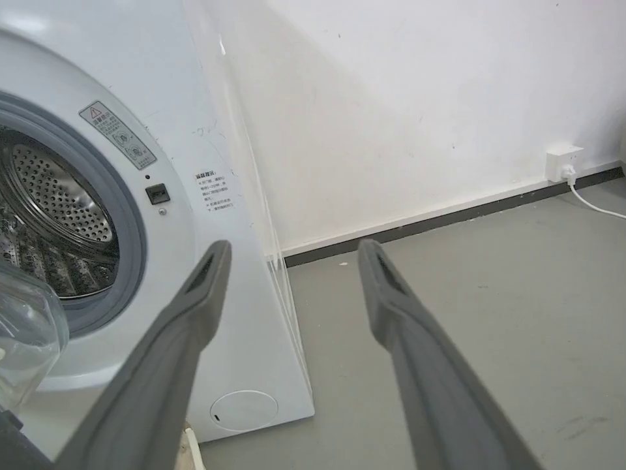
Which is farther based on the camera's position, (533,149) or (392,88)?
(533,149)

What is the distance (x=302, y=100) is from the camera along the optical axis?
2.634ft

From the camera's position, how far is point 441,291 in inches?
32.42

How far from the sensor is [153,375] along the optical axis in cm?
6.3

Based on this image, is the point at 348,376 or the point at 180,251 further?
the point at 348,376

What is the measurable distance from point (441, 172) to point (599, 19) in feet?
1.79

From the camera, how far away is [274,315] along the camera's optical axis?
1.482ft

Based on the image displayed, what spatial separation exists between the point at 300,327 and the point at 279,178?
0.40 m

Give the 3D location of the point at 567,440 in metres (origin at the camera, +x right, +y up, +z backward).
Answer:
(0.389, -0.315, -0.493)

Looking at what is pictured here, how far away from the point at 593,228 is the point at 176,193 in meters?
1.08

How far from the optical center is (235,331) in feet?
1.48

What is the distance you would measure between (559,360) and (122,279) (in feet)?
2.49

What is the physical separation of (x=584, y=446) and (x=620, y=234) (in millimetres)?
638

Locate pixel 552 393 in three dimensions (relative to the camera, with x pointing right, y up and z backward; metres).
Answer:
(0.410, -0.271, -0.558)

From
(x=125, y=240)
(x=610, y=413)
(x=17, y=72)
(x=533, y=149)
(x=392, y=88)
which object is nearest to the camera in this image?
(x=17, y=72)

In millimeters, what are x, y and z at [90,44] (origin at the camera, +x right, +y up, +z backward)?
(-205, 176, -272)

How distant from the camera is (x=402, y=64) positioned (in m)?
0.80

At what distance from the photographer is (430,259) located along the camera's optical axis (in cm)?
94.0

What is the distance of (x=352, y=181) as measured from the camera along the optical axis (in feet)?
3.05

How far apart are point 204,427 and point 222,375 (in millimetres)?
138

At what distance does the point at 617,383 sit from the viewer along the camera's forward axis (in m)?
0.55

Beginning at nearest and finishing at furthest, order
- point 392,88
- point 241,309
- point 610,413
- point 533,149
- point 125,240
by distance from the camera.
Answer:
point 125,240 → point 241,309 → point 610,413 → point 392,88 → point 533,149

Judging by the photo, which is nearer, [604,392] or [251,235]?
[251,235]
